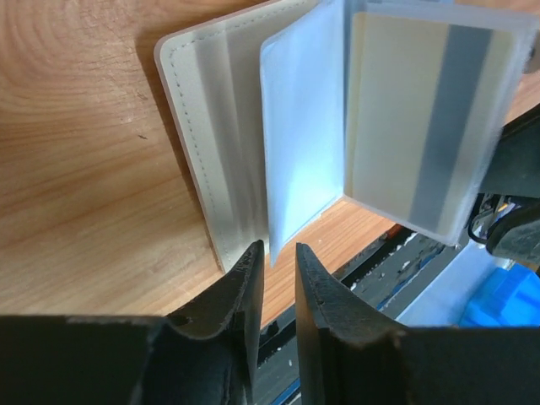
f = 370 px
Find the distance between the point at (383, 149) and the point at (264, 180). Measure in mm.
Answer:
approx 53 millimeters
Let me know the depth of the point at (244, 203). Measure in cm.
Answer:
It's about 14.6 centimeters away.
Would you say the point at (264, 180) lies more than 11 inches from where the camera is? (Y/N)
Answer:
N
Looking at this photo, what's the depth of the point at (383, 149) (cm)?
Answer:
It's roughly 15.4 centimeters from the lens.
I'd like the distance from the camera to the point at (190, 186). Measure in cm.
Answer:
Roughly 13.0 centimeters from the viewpoint.
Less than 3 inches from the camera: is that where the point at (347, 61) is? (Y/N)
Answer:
N
